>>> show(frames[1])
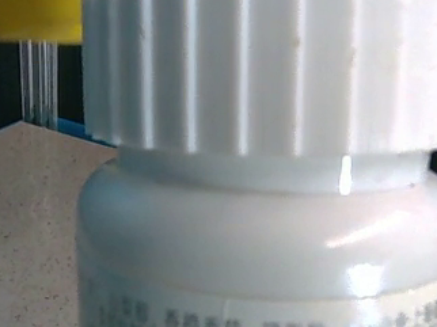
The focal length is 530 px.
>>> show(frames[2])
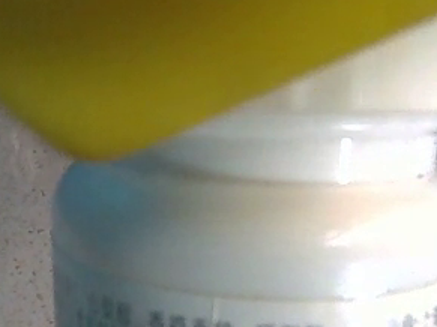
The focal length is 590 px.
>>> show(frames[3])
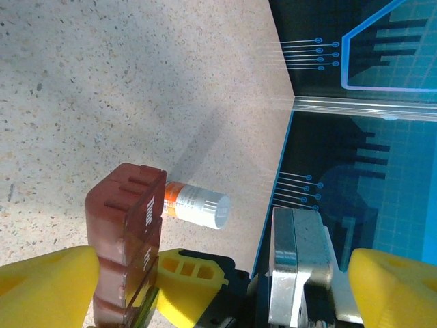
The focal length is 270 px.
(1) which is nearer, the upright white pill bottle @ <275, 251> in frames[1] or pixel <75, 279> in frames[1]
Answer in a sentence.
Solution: The upright white pill bottle @ <275, 251> in frames[1] is the nearer one.
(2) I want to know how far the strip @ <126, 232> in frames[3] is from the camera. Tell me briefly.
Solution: Roughly 3.9 in.
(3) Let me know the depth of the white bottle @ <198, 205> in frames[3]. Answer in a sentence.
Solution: It's about 12.0 in away.
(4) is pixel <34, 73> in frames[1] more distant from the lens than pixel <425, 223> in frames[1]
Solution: yes
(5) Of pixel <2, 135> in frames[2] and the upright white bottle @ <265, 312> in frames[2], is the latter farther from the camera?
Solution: no
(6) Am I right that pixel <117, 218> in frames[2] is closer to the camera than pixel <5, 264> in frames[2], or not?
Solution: yes
